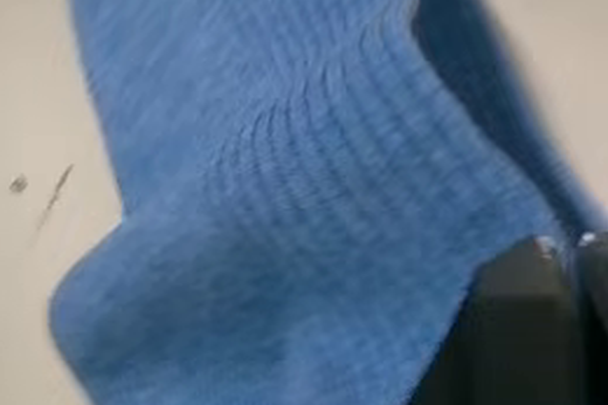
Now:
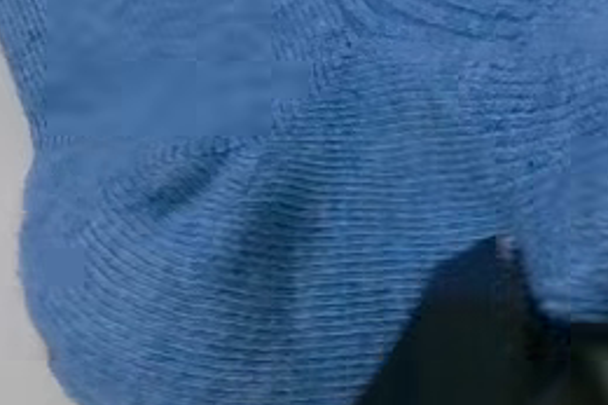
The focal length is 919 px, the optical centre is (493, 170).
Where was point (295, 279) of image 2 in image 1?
out of view
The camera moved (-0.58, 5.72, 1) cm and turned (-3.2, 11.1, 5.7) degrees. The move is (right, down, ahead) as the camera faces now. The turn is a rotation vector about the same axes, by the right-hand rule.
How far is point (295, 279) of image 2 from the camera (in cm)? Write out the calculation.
Same point in image 1: out of view, so can't triangulate
Depth ≈ 9.8 cm
